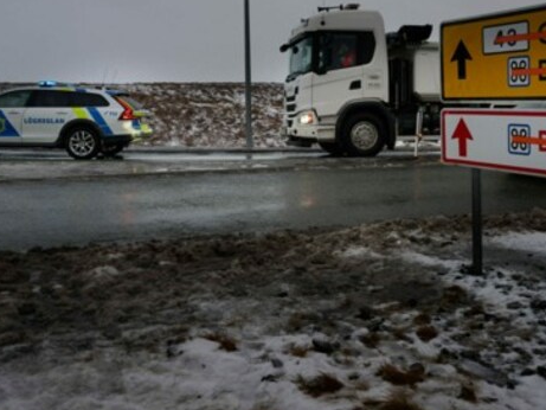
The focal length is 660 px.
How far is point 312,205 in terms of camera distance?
27.1ft

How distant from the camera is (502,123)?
4219mm

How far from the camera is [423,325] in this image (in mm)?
3507

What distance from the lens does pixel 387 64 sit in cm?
1564

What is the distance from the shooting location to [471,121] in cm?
450

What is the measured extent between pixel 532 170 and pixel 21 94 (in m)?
14.6

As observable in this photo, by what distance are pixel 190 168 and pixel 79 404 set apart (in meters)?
9.91

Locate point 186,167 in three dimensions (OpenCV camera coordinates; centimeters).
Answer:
(-163, -71, 1286)

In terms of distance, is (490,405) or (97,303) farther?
(97,303)

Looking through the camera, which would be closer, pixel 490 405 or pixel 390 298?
pixel 490 405

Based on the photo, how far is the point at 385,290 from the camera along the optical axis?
4.25m

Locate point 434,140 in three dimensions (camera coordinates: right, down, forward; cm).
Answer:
(415, -167, 1670)

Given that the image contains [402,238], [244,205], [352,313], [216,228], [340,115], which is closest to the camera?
[352,313]

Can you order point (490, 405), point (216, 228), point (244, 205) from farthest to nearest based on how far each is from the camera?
point (244, 205) > point (216, 228) > point (490, 405)

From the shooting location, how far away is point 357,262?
5016 mm

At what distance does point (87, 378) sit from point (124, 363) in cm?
20

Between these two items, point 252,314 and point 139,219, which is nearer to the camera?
point 252,314

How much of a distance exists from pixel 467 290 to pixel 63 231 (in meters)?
4.30

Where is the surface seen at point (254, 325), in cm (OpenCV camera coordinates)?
(-10, 66, 365)

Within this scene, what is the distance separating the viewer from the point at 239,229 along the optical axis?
22.4 feet

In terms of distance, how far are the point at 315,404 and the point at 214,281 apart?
6.66ft

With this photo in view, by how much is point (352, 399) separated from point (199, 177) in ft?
28.6

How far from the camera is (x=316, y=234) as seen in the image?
6.22 m
